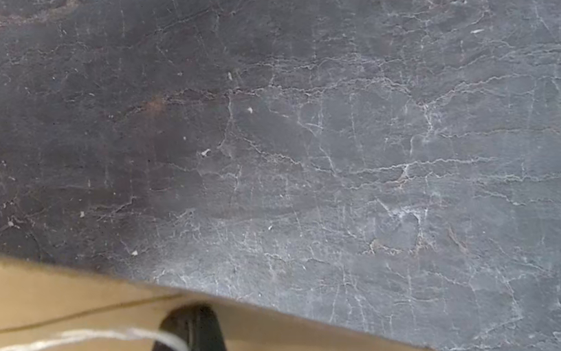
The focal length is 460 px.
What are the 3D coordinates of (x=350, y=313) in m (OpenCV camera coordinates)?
(0.047, 0.092, 0.386)

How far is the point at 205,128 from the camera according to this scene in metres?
0.369

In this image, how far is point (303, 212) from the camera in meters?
0.377

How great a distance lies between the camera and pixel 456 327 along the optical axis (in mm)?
387

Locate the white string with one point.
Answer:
[20,350]

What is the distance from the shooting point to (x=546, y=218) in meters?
0.384

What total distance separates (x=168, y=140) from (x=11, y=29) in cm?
16.8

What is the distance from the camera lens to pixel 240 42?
14.34 inches

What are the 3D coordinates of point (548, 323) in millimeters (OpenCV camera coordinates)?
(180, 90, 389)

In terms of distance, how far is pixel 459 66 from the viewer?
0.373 meters

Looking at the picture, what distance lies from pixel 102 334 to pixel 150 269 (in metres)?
0.288

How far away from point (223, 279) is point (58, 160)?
164mm

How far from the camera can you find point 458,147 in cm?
37.8

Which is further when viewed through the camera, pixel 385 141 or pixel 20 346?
pixel 385 141

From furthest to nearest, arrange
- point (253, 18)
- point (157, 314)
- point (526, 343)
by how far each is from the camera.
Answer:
1. point (526, 343)
2. point (253, 18)
3. point (157, 314)

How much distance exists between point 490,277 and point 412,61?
15.5cm

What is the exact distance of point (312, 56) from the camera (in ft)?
1.207

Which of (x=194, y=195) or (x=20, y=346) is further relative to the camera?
(x=194, y=195)
